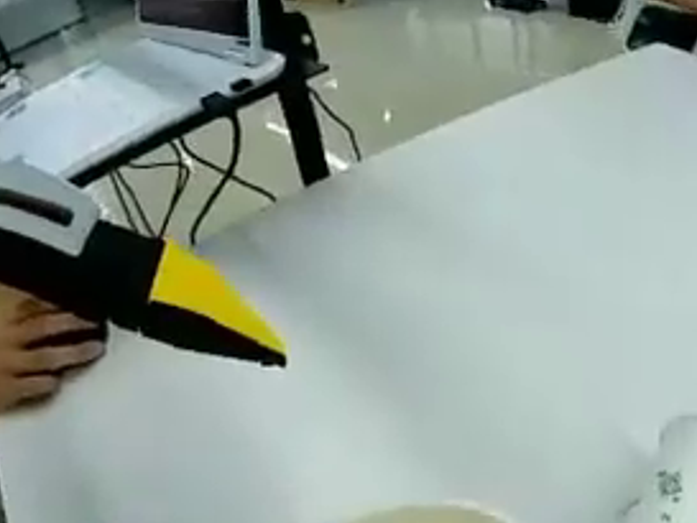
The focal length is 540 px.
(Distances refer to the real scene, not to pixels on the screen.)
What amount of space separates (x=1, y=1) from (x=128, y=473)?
236.74 inches

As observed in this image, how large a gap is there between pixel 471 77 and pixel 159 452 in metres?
2.673

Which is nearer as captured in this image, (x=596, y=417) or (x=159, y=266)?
(x=159, y=266)

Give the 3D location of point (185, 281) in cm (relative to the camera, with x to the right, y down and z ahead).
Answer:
(-4.7, 0.6, 14.9)

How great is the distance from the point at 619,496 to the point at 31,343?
16.05 inches

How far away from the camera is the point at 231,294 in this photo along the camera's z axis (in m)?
0.156

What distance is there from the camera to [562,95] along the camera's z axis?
667mm

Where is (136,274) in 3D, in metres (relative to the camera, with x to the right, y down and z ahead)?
(-0.059, 0.003, 0.142)

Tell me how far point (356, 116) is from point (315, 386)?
218.5cm

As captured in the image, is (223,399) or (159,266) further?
(223,399)

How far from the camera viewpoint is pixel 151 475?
29.3cm

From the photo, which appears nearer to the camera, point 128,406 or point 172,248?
point 172,248

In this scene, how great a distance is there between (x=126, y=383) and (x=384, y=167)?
1.110ft

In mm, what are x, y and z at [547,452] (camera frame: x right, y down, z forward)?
(120, 103, 281)

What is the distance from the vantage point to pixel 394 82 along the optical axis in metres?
2.684

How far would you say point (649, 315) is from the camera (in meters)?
0.352

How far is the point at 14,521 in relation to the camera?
267mm

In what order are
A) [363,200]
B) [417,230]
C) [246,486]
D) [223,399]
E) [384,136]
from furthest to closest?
[384,136], [363,200], [417,230], [223,399], [246,486]

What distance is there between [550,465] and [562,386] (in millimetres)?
59

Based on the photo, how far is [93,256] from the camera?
138mm

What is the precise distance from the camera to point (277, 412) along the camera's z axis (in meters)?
0.326

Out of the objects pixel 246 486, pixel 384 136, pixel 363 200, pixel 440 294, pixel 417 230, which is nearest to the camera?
pixel 246 486

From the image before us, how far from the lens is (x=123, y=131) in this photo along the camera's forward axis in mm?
357
